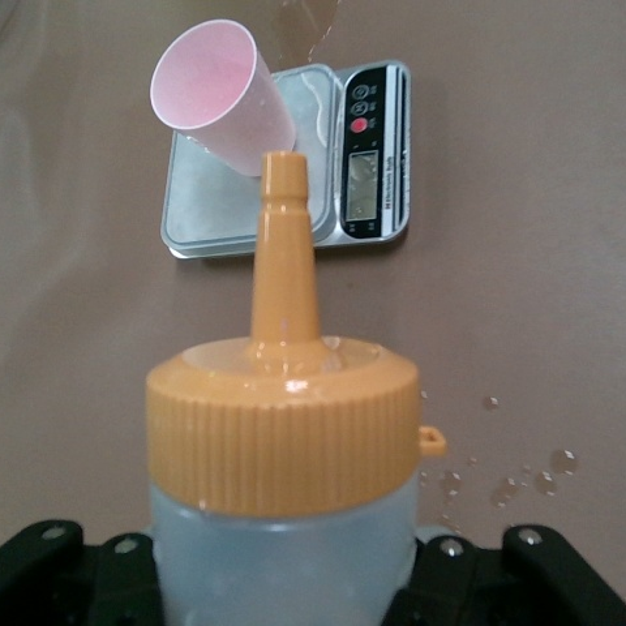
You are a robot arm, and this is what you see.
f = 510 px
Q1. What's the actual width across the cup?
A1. approximately 7.0 cm

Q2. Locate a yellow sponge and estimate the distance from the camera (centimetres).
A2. The camera can't see the yellow sponge from here.

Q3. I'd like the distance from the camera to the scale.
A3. approximately 37.0 cm

